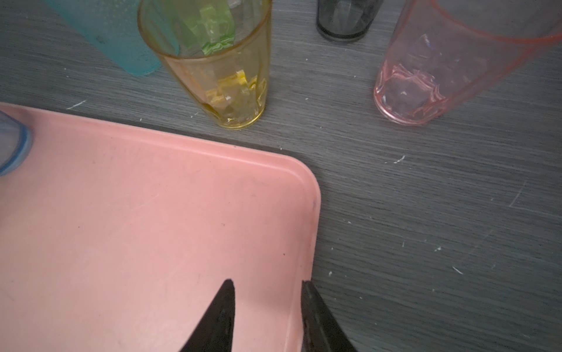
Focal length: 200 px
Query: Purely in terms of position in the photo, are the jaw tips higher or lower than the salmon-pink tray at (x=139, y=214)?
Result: lower
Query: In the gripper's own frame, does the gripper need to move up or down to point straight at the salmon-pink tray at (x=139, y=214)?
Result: down
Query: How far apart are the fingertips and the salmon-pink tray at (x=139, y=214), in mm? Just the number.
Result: 144
